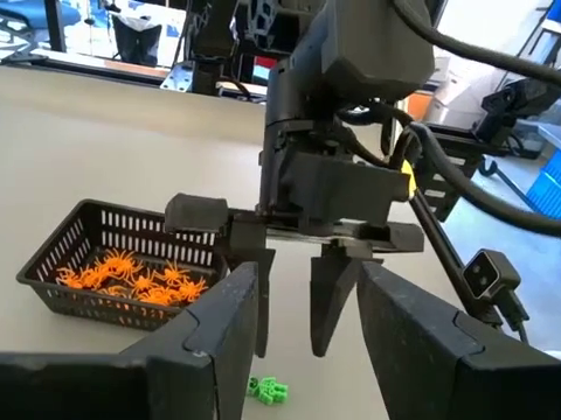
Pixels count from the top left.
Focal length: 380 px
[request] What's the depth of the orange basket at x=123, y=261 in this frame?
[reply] Approximately 14.3 in.
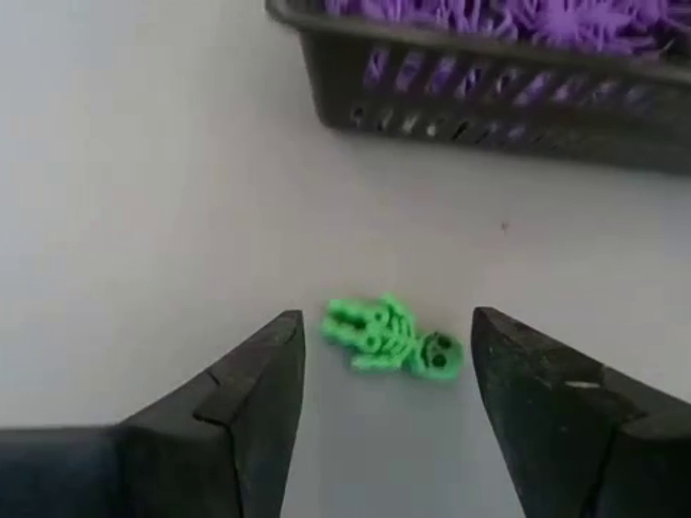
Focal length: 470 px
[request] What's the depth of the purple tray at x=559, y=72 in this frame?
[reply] Approximately 3.7 in.
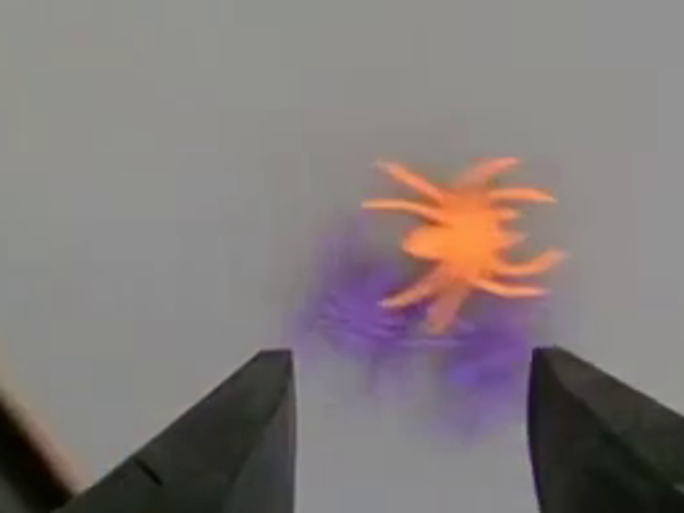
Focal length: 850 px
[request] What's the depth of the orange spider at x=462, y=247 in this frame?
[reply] Approximately 6.7 in.
